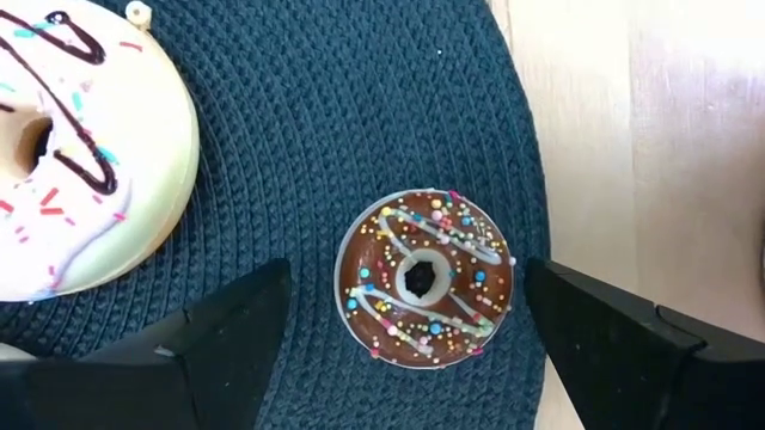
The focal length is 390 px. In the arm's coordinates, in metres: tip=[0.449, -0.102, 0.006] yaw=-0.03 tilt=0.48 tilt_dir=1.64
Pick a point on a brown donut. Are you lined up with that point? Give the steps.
Brown donut: pixel (424, 277)
Where the gripper would land: (417, 279)
Gap right in the image ≈ 0.002 m
Gap up in the image ≈ 0.000 m
Image right, in the arm's axes = (cos(yaw), sin(yaw)) = (cos(-0.03), sin(-0.03)) = (1.000, -0.030)
Image up, in the arm's axes = (-sin(yaw), cos(yaw)) = (0.030, 1.000)
Move = gap right × image right + gap up × image up = 0.002 × (1.000, -0.030) + 0.000 × (0.030, 1.000) = (0.002, 0.000) m
New position = tip + move = (0.449, -0.102) + (0.002, 0.000) = (0.451, -0.102) m
Length of the move = √(0.002² + 0.000²) = 0.002 m
Lined up (within 0.02 m)? 0.002 < 0.02, so yes
